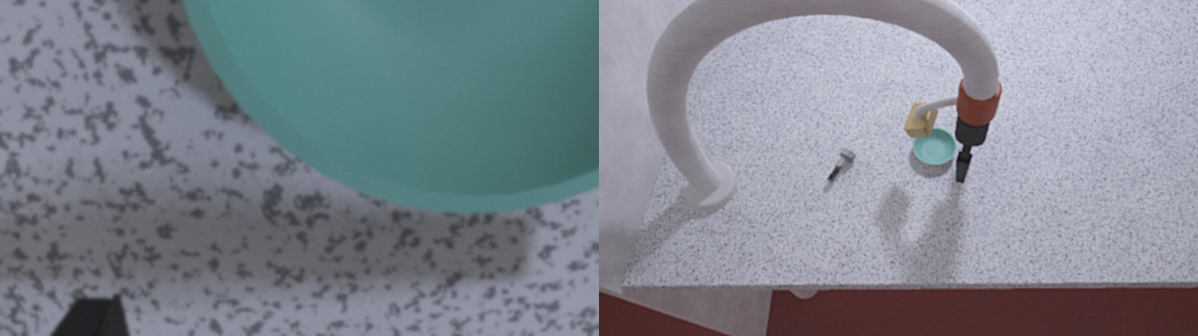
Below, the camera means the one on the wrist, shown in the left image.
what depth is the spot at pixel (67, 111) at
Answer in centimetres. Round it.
approx. 12 centimetres
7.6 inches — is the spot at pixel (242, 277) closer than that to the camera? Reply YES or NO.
YES
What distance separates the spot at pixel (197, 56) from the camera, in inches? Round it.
approx. 4 inches
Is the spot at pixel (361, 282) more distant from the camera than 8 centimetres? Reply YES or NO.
YES
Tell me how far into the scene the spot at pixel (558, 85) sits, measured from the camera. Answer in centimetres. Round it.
approx. 10 centimetres
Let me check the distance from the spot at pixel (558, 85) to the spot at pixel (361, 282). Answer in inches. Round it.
approx. 2 inches
